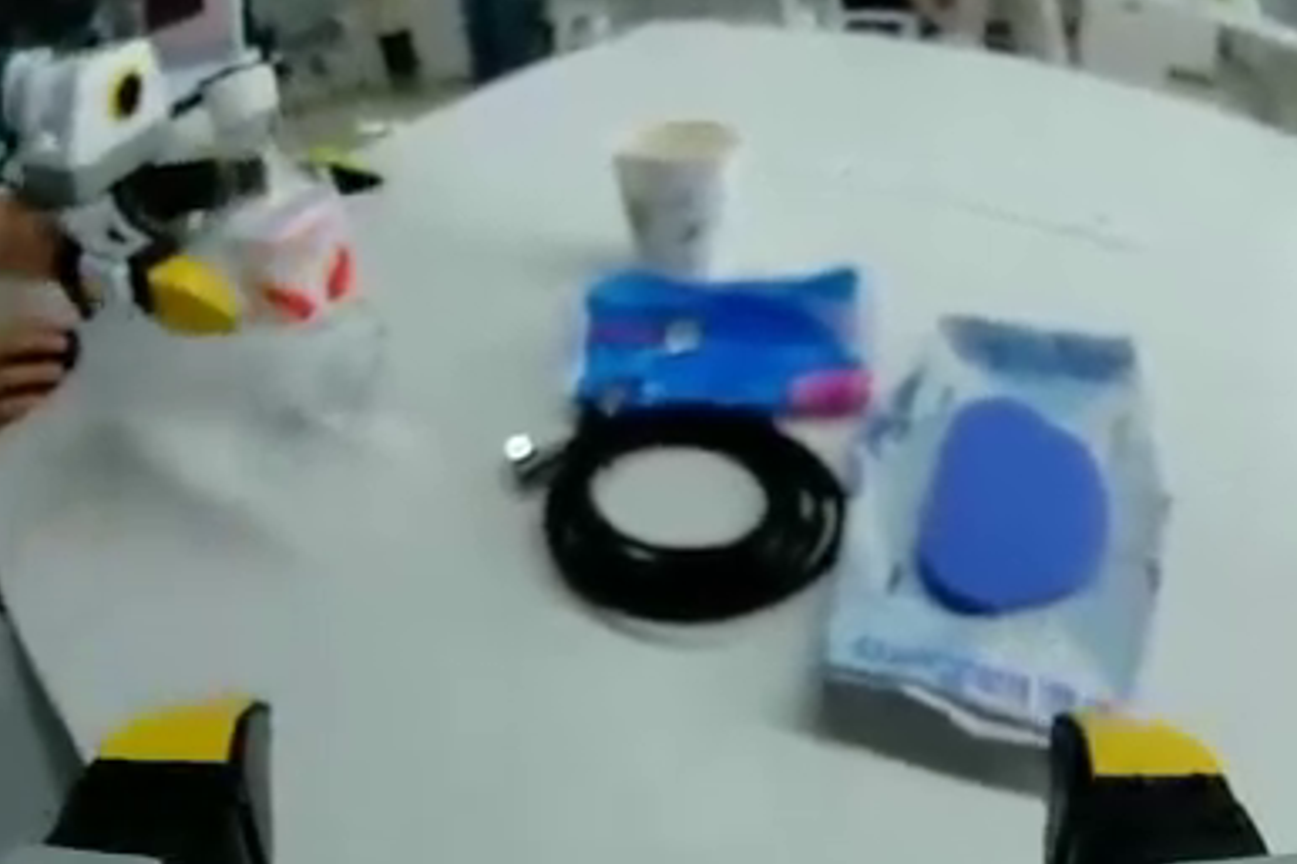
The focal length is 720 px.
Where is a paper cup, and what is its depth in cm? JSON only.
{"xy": [673, 166], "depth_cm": 34.7}
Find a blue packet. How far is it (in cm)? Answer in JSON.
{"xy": [740, 344], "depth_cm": 32.8}
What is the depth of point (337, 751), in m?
0.203
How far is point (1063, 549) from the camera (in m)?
0.222
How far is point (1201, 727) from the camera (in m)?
0.167
